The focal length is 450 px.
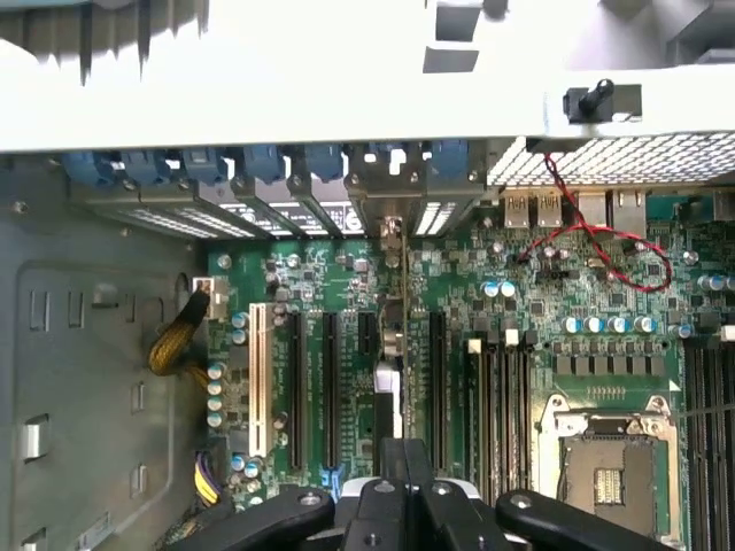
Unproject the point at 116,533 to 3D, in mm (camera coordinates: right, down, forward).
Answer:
(-107, 109, 192)

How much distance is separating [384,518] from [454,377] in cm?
18.1

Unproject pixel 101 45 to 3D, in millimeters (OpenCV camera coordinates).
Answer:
(-178, -158, 300)

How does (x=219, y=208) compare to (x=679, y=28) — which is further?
(x=679, y=28)

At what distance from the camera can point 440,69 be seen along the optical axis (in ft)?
0.866

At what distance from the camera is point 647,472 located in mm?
251

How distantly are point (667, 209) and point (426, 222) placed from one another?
0.485 feet

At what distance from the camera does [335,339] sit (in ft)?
0.855

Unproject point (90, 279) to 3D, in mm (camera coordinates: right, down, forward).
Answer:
(-109, -1, 177)

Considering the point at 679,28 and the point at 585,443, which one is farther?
the point at 679,28

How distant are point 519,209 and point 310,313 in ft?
0.434

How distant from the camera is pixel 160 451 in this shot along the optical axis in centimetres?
22.8

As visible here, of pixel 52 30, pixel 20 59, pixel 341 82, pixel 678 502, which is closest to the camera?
pixel 341 82

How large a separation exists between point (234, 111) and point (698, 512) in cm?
30.9

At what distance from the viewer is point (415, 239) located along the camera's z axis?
26.6cm

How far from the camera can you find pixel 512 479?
0.254 meters

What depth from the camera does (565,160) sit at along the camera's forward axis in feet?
0.602

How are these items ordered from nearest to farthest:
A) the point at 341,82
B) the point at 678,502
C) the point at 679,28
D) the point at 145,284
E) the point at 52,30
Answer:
the point at 341,82
the point at 145,284
the point at 678,502
the point at 679,28
the point at 52,30

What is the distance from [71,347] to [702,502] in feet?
1.060

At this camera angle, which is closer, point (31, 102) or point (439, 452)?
point (31, 102)

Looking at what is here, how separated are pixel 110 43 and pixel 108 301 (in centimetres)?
21.1

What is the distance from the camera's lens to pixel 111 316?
191mm

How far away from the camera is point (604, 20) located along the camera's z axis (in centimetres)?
27.9
